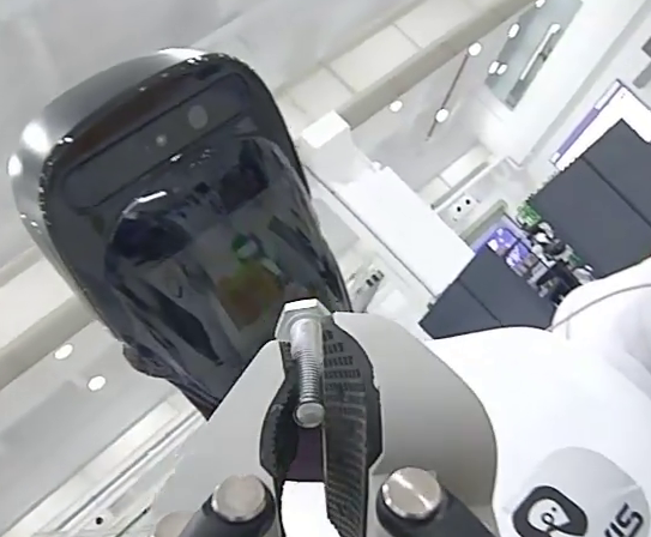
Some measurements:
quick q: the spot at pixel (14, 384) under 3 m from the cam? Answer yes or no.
no
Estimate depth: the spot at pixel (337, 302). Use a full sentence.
The z-distance from the camera to the spot at pixel (337, 302) is 0.37 m.
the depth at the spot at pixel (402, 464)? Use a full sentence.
The range from the camera to the spot at pixel (402, 464) is 0.09 m.
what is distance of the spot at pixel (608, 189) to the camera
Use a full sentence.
Measured from the camera, the spot at pixel (608, 189) is 3.65 m away.
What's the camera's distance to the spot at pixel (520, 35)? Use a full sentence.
From where the picture was taken, the spot at pixel (520, 35) is about 6.01 m away.
